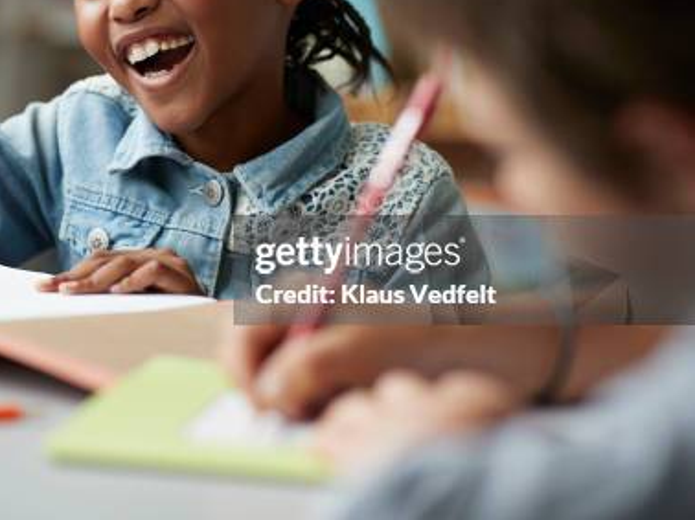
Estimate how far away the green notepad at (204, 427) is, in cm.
138.1
